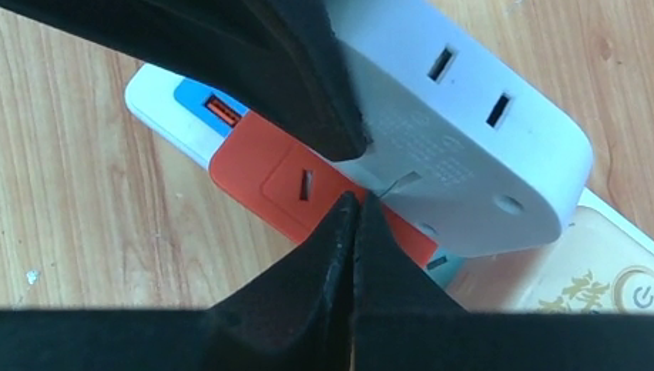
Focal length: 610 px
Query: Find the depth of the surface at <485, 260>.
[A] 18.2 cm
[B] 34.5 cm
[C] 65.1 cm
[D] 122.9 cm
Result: [A]
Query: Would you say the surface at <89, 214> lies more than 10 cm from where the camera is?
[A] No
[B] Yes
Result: [B]
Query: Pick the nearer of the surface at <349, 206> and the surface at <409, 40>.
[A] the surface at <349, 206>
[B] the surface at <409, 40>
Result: [B]
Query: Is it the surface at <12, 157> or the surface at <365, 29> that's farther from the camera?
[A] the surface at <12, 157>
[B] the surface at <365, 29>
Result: [A]
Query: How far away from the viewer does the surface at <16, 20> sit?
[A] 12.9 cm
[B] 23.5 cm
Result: [B]
